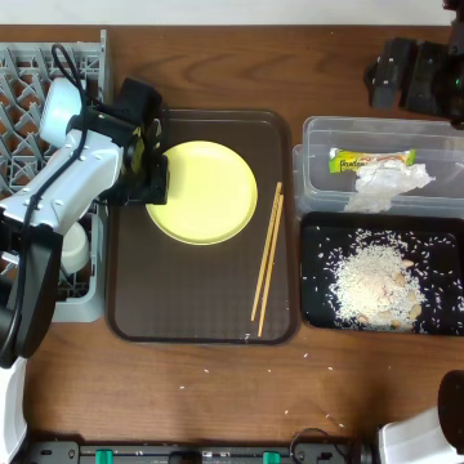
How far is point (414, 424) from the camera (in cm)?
60.7
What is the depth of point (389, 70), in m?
0.574
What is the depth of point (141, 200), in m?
0.844
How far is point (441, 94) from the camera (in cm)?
55.3
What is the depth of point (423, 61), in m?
0.555
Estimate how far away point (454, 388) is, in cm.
48.6
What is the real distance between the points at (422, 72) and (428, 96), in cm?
2.4
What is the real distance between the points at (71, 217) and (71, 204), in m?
0.019
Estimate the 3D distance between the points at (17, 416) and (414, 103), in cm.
53.7
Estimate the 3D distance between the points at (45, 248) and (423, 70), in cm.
39.0
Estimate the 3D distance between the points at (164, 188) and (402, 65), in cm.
35.6
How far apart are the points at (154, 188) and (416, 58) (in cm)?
38.5
